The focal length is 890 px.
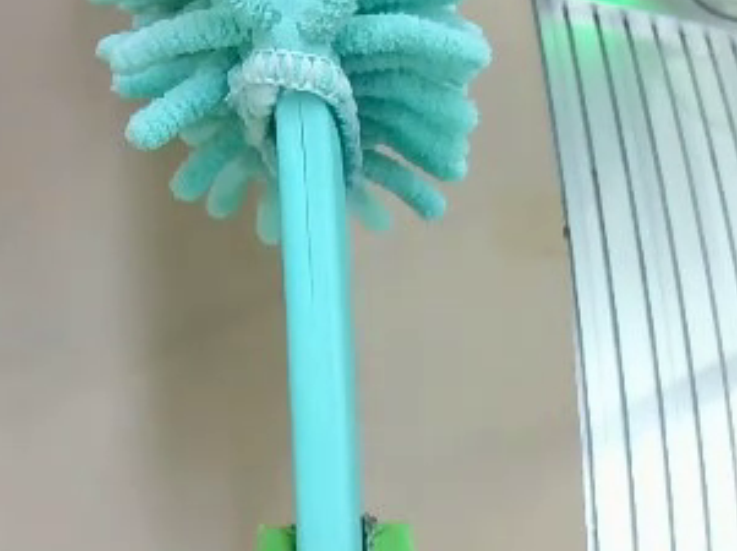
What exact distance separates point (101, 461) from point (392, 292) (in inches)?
6.30

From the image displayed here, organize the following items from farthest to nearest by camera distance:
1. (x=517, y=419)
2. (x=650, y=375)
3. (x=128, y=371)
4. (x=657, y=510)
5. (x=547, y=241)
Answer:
(x=650, y=375)
(x=657, y=510)
(x=547, y=241)
(x=517, y=419)
(x=128, y=371)

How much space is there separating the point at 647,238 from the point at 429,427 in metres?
0.333

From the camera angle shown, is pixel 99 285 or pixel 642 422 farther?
pixel 642 422

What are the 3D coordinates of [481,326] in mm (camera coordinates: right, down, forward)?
(56, 25, 435)

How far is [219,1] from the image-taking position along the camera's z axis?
13.8cm

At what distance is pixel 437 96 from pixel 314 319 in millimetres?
50

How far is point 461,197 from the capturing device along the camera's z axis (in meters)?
0.465

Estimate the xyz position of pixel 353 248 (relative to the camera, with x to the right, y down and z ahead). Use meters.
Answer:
(-0.007, -0.013, 0.437)

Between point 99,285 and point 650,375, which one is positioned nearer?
point 99,285

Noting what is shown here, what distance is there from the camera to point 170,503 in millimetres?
364

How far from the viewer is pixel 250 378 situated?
15.63 inches

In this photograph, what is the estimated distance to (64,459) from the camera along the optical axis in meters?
0.362

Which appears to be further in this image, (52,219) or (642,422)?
(642,422)

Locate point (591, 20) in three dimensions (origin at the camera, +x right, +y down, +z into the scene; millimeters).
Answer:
(201, -227, 757)

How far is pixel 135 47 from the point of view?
14.5cm

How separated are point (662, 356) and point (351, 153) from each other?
1.717 feet

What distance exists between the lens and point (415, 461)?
39.7cm

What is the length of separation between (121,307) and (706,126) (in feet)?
1.800

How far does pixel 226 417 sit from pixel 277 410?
0.023 metres

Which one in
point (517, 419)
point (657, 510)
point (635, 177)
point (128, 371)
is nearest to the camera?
point (128, 371)

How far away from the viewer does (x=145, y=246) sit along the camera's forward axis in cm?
41.3

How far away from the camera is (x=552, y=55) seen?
2.384ft
